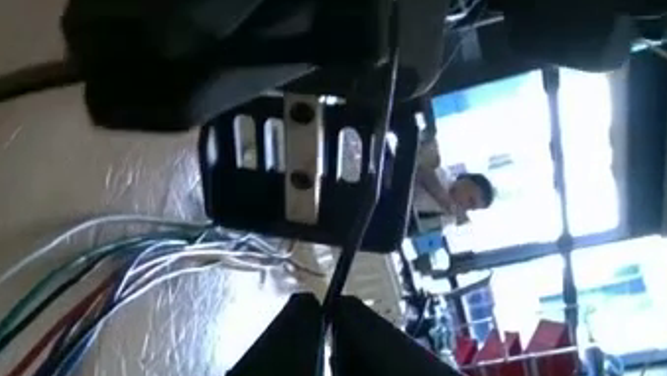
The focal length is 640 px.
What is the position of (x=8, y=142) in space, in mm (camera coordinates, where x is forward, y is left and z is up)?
(179, 94, 13)

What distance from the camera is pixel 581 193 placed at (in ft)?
12.415

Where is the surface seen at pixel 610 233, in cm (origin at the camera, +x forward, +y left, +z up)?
(379.2, -156.3, -26.1)

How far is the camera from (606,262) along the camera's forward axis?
381.1 centimetres

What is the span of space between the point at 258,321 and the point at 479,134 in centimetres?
358.2

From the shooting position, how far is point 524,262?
3.888 m

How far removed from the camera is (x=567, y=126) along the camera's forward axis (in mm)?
3723

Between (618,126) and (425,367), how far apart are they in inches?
152.09

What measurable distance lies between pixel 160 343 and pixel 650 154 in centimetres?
381.6

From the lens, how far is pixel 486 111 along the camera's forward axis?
3774mm

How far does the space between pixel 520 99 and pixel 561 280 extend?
1081 mm

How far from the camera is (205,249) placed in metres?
0.303

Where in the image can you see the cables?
(58, 325)

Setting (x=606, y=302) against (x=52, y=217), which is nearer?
(x=52, y=217)

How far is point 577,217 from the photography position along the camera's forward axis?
150.01 inches

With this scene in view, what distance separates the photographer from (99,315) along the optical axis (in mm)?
202

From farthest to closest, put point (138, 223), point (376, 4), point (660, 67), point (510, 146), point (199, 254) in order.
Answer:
point (510, 146) → point (660, 67) → point (199, 254) → point (138, 223) → point (376, 4)

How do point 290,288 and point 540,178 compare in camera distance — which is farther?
point 540,178
